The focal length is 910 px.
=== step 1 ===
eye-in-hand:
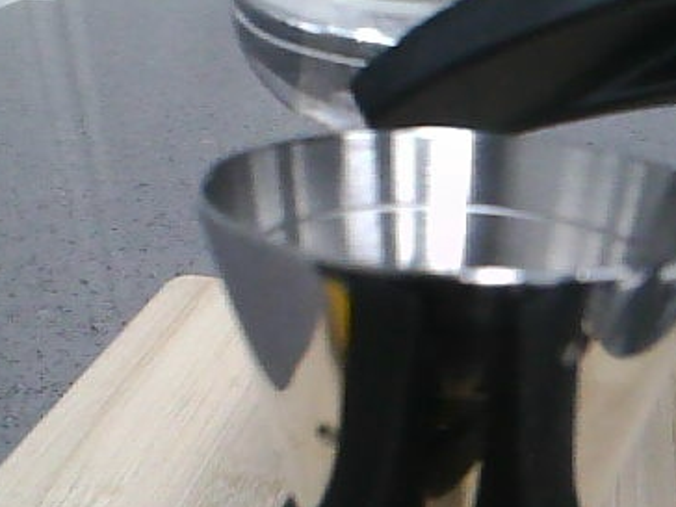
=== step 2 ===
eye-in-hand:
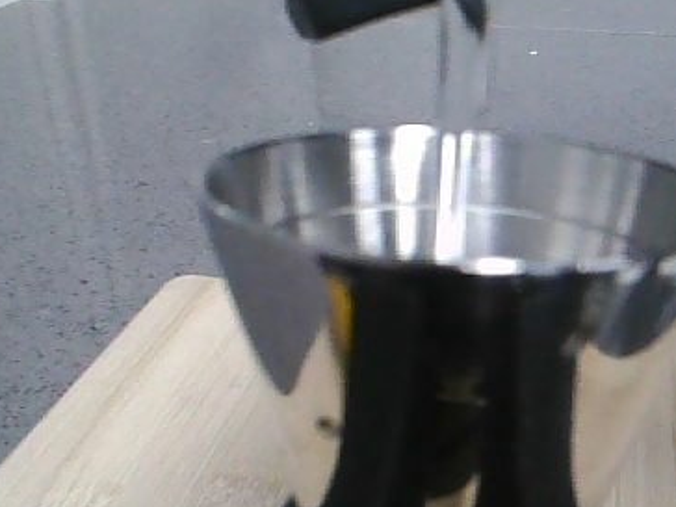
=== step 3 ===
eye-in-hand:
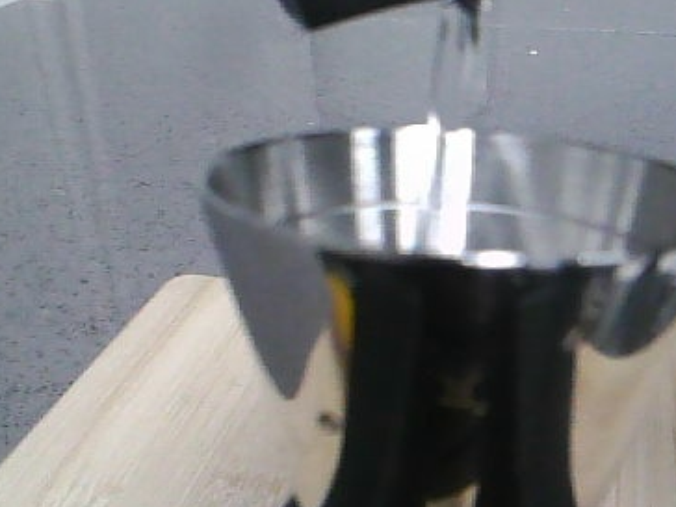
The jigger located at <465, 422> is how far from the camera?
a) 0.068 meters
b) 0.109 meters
a)
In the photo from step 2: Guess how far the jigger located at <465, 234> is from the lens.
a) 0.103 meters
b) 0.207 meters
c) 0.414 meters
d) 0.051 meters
a)
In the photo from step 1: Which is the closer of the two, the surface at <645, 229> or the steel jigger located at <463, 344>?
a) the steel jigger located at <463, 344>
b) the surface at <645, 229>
a)
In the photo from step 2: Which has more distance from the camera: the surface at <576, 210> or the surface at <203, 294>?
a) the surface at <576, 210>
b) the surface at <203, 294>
b)
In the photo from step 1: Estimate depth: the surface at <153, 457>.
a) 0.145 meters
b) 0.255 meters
b)
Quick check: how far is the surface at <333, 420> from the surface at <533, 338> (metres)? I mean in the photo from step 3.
0.019 meters
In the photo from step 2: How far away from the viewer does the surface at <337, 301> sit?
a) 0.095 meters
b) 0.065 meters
b)
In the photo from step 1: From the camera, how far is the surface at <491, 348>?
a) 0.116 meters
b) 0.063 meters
b)
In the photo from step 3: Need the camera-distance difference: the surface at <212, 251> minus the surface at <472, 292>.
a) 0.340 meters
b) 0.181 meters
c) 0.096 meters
a)
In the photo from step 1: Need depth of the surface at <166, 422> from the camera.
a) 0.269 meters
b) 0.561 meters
a)
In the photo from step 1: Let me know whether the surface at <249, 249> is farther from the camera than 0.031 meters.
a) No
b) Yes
b)
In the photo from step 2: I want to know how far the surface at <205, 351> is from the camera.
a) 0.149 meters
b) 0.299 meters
b)
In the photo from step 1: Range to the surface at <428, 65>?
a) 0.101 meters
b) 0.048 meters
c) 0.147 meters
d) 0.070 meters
a)
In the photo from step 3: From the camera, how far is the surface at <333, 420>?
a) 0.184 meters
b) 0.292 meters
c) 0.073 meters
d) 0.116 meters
c)
